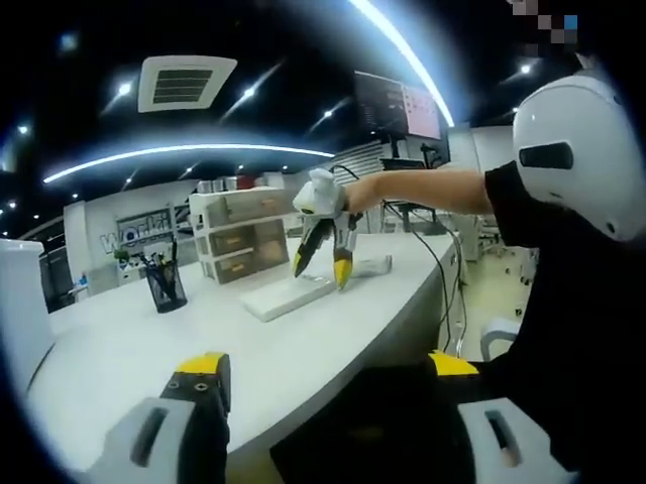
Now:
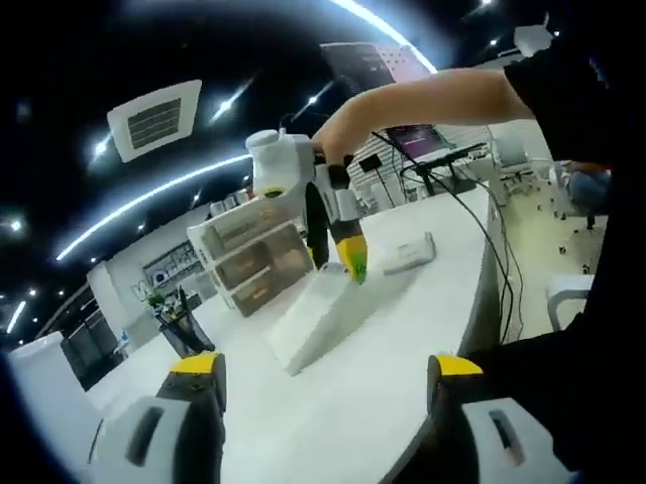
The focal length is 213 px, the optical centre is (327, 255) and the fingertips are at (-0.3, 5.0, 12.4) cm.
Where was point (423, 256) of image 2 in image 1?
[378, 270]
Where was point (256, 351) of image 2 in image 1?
[232, 307]
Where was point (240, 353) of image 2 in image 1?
[216, 307]
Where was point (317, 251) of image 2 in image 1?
[303, 258]
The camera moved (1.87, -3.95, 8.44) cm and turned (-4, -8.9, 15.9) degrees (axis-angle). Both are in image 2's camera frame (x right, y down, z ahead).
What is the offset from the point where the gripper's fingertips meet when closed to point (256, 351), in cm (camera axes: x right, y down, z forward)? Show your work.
Match in image 1: (232, 307)
Lens distortion: too large to triangulate
Depth by eye ~ 28.6 cm
Right of the camera ~ -10.6 cm
Down from the camera ~ 14.5 cm
From the fingertips = (right, down, depth) - fingertips = (-10.6, 14.5, 28.6) - (-0.3, 5.0, 12.4) = (-10.3, 9.5, 16.2) cm
Is that point where the fingertips would close? no
